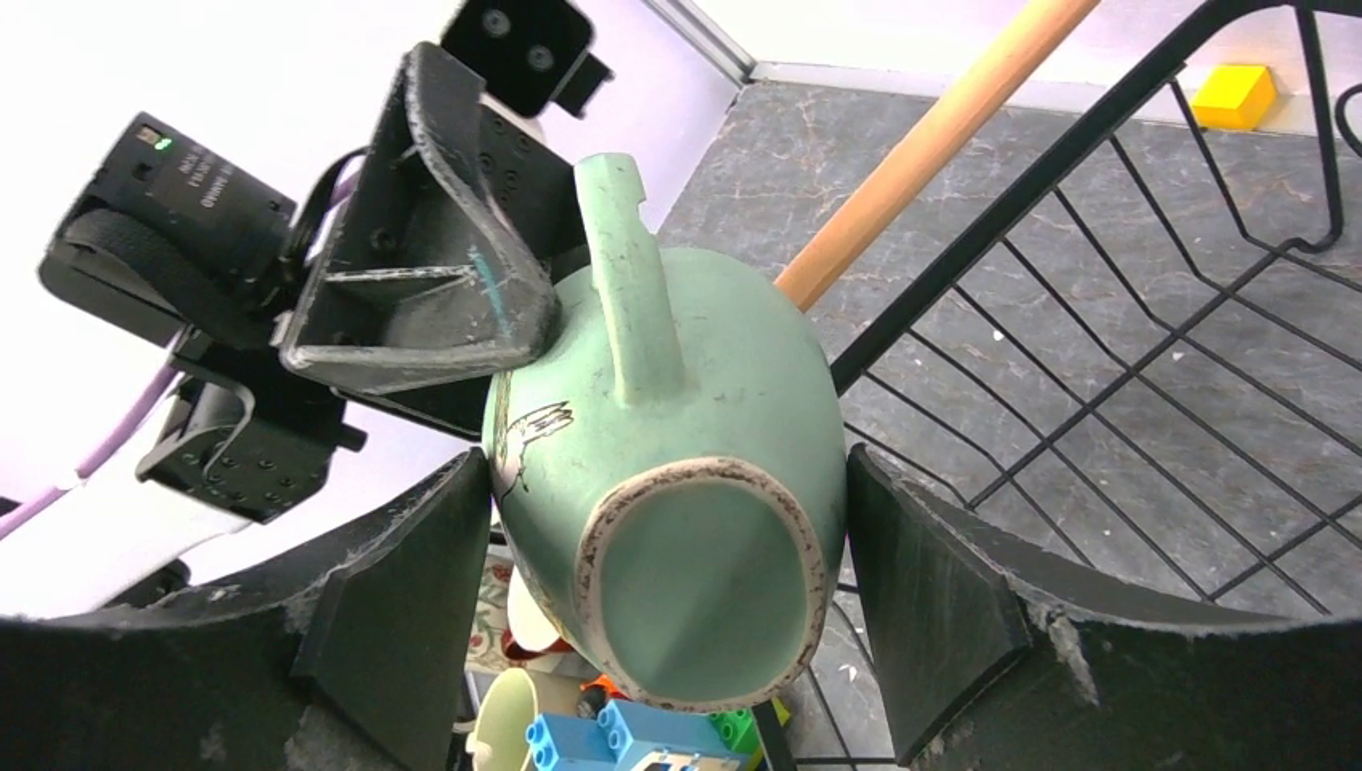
[request] Is the pale green mug more than 92 millimetres wide? Reply YES or NO.
[reply] NO
[request] To reach the pale green mug, does the wooden handle need to go left or right, judging by the image?
[reply] left
[request] Hey, can you tell me whether the wooden handle is closer to the camera or farther from it than the pale green mug?
[reply] farther
